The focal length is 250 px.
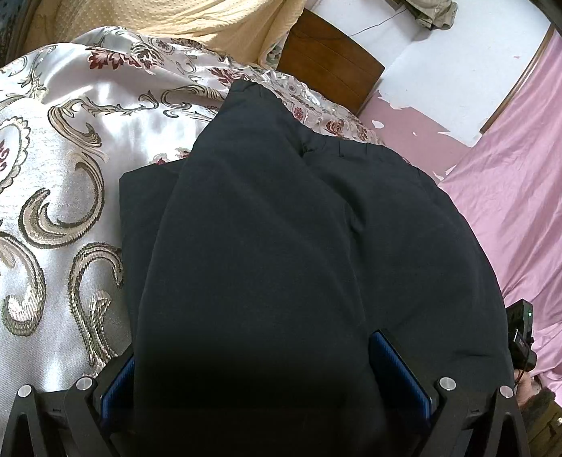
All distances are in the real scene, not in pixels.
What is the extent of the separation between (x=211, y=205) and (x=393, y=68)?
6.550 feet

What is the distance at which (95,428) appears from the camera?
0.109 feet

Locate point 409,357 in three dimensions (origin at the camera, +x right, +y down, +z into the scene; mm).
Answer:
(51, 47, 77)

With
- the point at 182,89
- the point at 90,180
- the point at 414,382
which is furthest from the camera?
the point at 182,89

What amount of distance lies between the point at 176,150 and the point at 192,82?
0.154m

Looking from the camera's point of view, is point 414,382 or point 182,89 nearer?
point 414,382

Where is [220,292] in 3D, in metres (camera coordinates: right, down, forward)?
(-0.021, 0.022, 0.084)

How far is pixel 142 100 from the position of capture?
22.3 centimetres

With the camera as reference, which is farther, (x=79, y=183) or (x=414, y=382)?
(x=79, y=183)

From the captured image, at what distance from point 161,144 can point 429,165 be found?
1.329 meters

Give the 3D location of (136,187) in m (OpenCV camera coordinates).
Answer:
(-0.082, -0.026, 0.123)

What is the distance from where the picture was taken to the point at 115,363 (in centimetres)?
6.4

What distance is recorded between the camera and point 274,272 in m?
0.097

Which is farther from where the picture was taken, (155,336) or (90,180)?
(90,180)

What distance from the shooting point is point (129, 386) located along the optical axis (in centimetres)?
6.1

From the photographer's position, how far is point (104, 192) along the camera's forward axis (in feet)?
0.365

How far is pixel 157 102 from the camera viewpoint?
237mm

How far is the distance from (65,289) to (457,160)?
1391 millimetres

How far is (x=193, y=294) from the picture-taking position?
0.263 ft

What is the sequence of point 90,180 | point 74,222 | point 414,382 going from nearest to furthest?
point 414,382 → point 74,222 → point 90,180

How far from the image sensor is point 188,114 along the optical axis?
25.5cm

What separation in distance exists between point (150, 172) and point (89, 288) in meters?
0.083

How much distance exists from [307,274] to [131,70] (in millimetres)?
288
